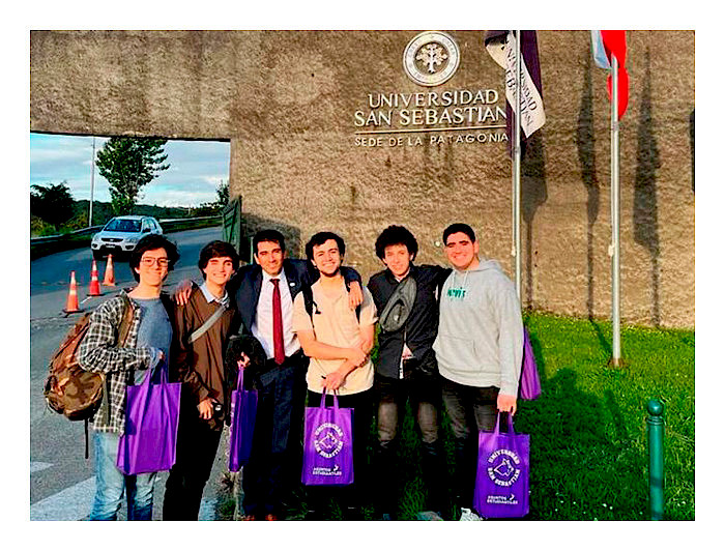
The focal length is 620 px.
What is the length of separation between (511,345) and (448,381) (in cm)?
42

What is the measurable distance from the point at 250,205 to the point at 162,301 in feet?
26.4

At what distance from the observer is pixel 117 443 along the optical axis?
325cm

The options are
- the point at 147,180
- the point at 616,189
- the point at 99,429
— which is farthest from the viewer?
the point at 147,180

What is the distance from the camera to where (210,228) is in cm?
2644

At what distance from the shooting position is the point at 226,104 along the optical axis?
11141mm

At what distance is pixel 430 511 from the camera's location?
3.87 meters

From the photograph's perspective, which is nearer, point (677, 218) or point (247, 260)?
point (677, 218)

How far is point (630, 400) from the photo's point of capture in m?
6.05

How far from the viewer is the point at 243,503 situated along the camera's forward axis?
151 inches

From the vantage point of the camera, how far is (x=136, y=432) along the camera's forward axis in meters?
3.26

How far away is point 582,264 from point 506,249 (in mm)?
1200

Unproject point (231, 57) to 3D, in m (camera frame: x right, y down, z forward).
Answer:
(-2.32, -3.87, 11.04)

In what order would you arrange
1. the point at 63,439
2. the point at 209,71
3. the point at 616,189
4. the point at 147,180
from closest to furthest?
the point at 63,439
the point at 616,189
the point at 209,71
the point at 147,180

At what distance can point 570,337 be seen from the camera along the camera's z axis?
8875mm

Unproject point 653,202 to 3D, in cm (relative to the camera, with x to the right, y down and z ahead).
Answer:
(441, -111, 945)

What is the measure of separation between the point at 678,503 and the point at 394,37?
851 centimetres

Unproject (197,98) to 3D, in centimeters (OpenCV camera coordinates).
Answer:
(-296, -316, 1114)

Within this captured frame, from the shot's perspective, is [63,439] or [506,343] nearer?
[506,343]

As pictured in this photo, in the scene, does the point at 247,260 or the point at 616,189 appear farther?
the point at 247,260

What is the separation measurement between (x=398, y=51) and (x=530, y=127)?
396cm

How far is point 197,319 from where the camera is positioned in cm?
349

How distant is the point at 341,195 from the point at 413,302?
7.29 meters
